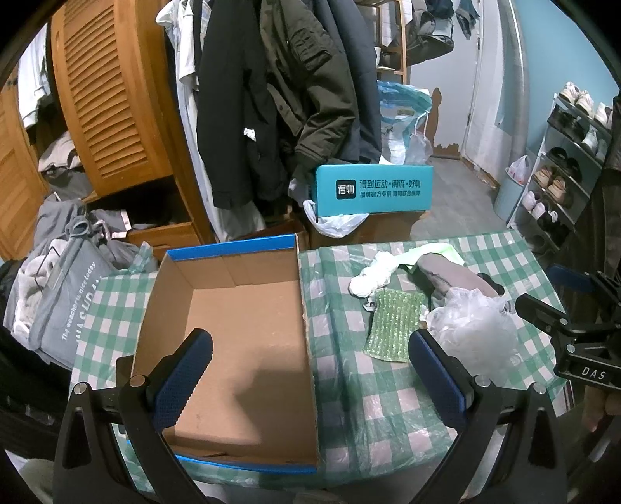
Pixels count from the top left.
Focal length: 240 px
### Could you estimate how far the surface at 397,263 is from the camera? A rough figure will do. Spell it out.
Thirty-nine centimetres

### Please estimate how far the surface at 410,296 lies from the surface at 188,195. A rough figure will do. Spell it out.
Seventy-six centimetres

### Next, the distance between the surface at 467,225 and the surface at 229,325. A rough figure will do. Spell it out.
One hundred twenty-four centimetres

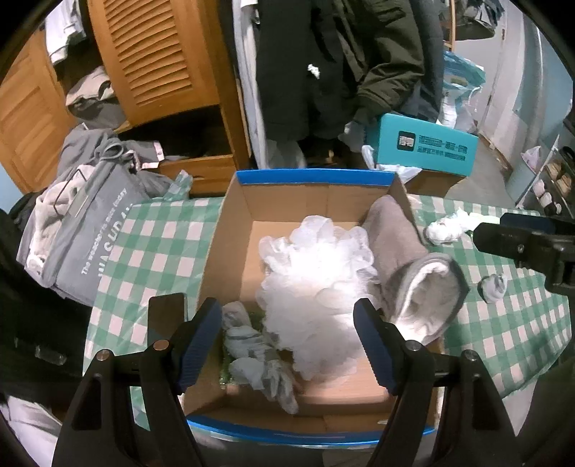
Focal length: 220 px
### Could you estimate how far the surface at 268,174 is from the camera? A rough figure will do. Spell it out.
Twenty-nine centimetres

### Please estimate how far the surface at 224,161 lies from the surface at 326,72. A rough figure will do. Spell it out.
Forty-eight centimetres

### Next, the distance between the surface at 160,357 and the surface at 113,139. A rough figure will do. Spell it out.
Fifty-five centimetres

